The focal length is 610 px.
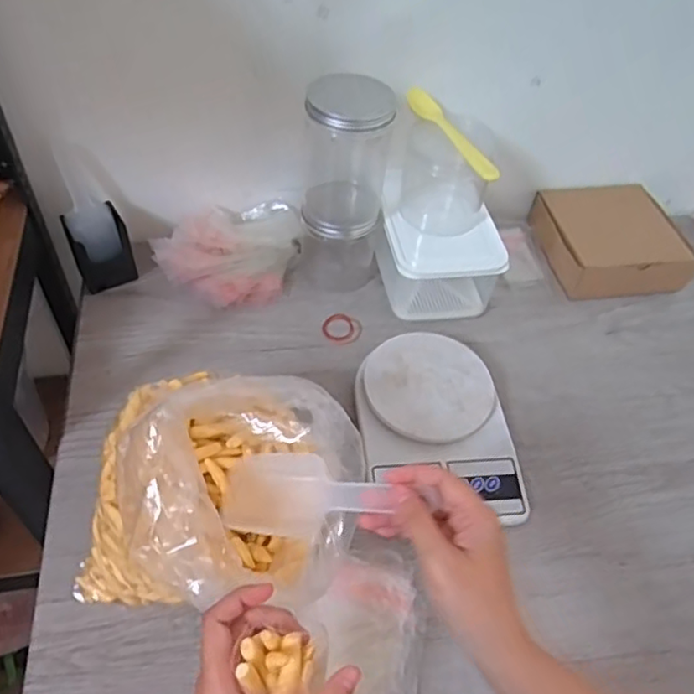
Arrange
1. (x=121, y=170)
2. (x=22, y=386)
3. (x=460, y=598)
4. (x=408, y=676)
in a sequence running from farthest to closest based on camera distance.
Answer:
(x=22, y=386) → (x=121, y=170) → (x=408, y=676) → (x=460, y=598)

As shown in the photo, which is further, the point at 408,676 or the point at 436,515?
the point at 408,676

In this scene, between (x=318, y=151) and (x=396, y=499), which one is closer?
(x=396, y=499)

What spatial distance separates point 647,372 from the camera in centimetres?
71.3

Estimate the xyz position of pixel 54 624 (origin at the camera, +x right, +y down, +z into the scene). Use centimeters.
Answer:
(-23.7, 22.5, 49.5)

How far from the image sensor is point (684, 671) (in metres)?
0.515

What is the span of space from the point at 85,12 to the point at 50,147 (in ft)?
0.474

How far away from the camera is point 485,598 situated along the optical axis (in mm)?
344

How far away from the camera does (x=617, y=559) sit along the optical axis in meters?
0.562

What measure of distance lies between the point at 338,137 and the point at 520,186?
1.077ft

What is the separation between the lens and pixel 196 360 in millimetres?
670

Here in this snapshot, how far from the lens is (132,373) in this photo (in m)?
0.643

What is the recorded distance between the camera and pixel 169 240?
2.386 feet

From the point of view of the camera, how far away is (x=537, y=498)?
596 mm

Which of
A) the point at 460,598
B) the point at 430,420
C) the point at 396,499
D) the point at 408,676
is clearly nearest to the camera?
the point at 460,598

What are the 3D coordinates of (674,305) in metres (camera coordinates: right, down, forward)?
(0.427, -0.054, 0.797)

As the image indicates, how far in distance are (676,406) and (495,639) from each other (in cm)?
45.5

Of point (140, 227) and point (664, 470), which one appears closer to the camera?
point (664, 470)

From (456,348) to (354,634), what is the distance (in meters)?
0.312

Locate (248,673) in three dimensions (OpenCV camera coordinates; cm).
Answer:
(-5.2, 17.1, 32.0)

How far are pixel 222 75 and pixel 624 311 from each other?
1.847 ft

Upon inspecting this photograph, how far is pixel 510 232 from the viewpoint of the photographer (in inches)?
32.64

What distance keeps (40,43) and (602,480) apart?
2.355 feet
